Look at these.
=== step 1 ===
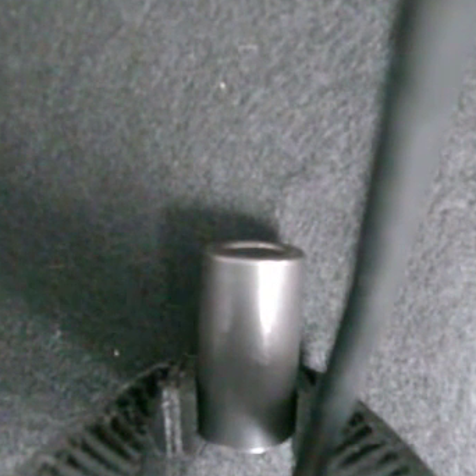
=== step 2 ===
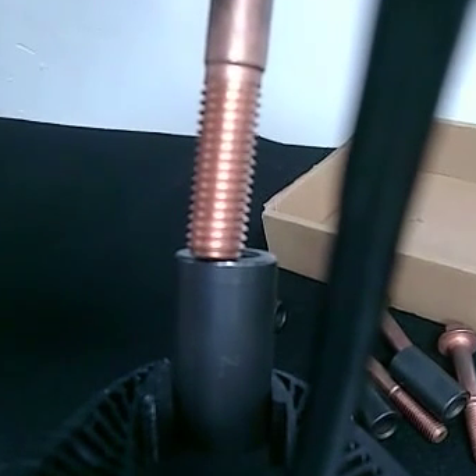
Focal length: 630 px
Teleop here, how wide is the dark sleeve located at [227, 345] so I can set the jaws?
1.9 centimeters
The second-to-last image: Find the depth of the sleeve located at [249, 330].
12.5 centimeters
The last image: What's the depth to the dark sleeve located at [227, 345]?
11.6 centimeters
